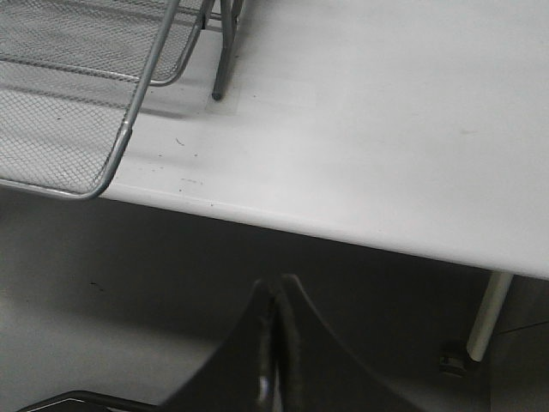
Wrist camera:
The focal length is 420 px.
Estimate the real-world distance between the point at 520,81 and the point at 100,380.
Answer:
~104.4 cm
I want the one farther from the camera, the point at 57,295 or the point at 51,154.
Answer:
the point at 57,295
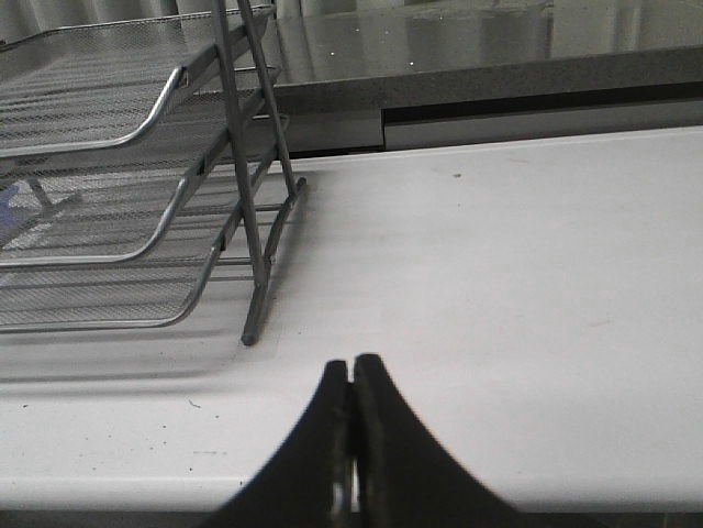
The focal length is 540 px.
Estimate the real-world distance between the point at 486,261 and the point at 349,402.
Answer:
~38.1 cm
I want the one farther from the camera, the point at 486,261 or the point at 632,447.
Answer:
the point at 486,261
